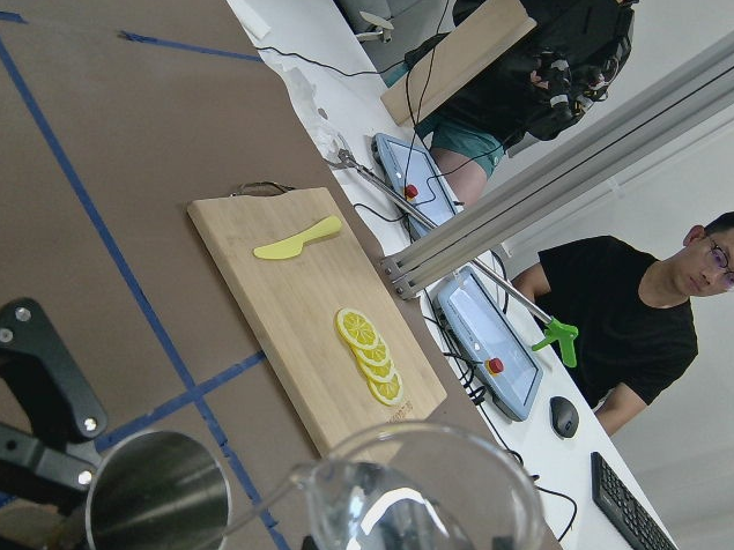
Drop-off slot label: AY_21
Depth estimate for point 252,65, please. I need it in cm.
78.9
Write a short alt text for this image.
A metal cup and a clear glass near a cutting board with lemon slices on a robot work table.
Find the depth of the jigger at 152,506. I need it in cm.
24.0
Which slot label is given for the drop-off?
AY_21
Please report the distance between the lens and point 649,197. I need it in cm.
230.3
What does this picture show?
A tilted view of a brown-covered work table with a wooden board holding lemon slices and a yellow knife, a metal cup and a clear glass in the foreground, and two people near a white desk with tablet-like controllers.
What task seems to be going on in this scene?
A robot appears to be preparing a drink, with a metal cup held near a clear glass.
